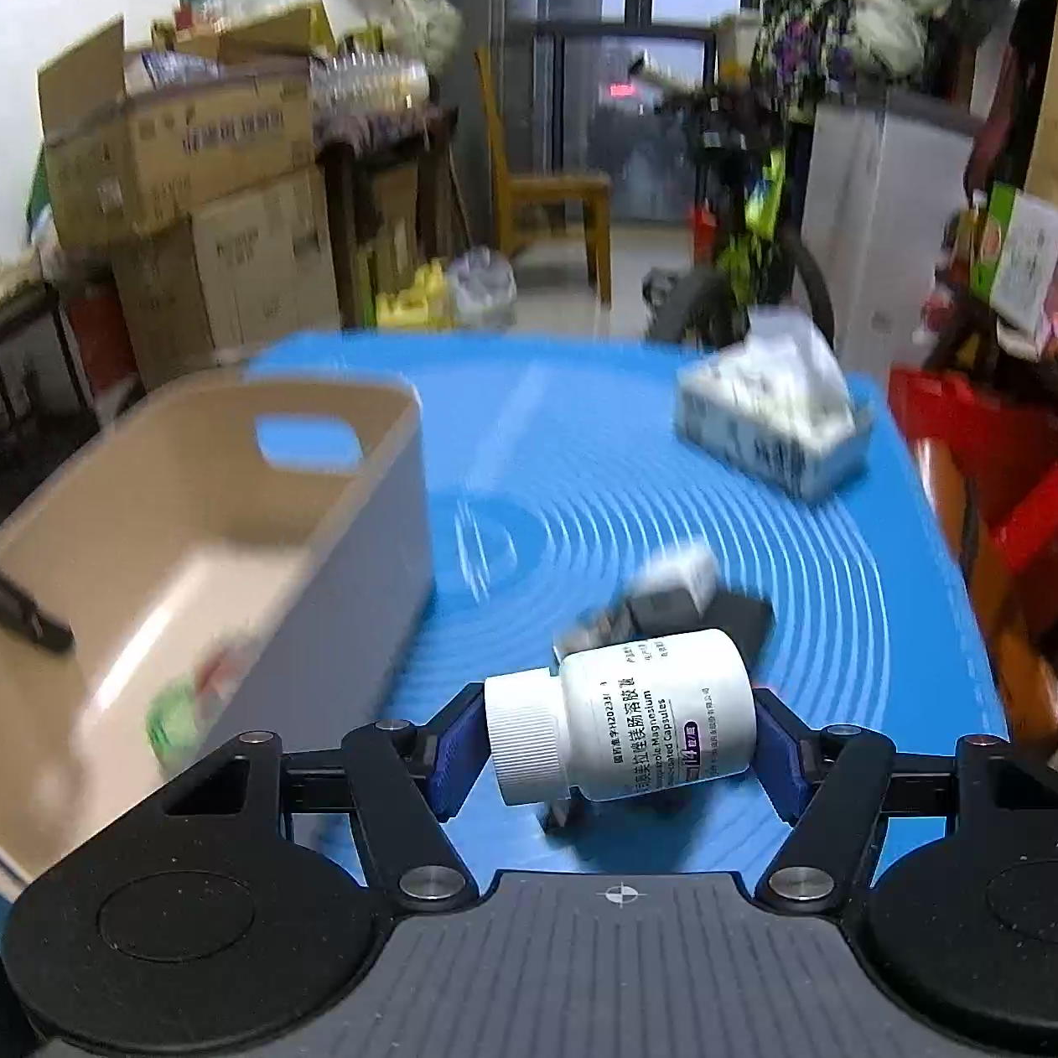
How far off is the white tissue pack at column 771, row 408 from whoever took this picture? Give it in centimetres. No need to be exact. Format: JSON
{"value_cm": 43}

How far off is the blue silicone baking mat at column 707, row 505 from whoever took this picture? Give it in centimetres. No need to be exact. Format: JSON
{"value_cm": 43}

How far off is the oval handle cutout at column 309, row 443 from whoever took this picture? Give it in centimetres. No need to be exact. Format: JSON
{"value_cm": 48}

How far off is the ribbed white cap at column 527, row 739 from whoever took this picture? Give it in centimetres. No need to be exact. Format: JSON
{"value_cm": 12}

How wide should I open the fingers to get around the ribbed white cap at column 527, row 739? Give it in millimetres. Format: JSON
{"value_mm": 16}

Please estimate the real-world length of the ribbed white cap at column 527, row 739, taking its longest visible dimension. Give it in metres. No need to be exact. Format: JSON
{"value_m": 0.03}

